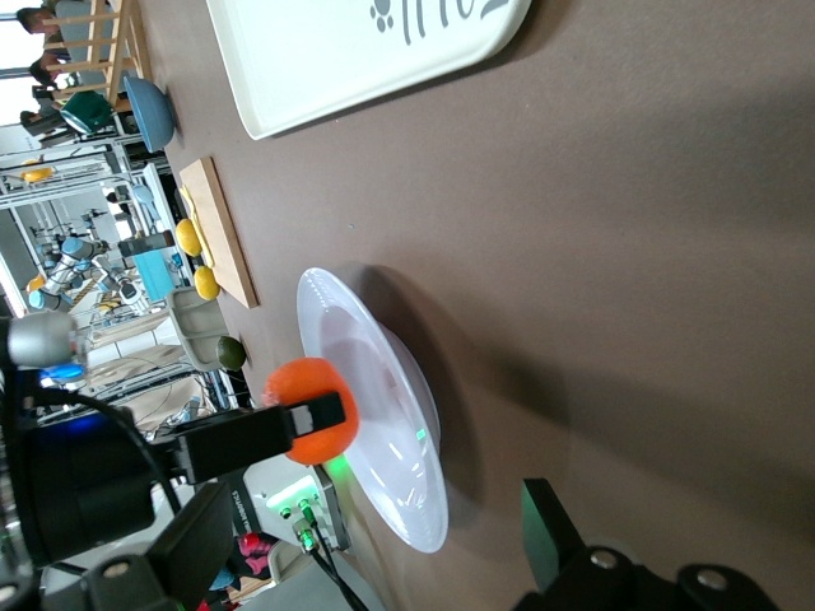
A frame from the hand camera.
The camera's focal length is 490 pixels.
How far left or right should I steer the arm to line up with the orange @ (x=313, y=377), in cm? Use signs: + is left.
5.4
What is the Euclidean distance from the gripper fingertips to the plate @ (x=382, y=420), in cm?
25.0
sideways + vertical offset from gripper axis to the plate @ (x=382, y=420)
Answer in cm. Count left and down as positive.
(1.0, 6.3)
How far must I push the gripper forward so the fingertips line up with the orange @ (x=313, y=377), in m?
0.175
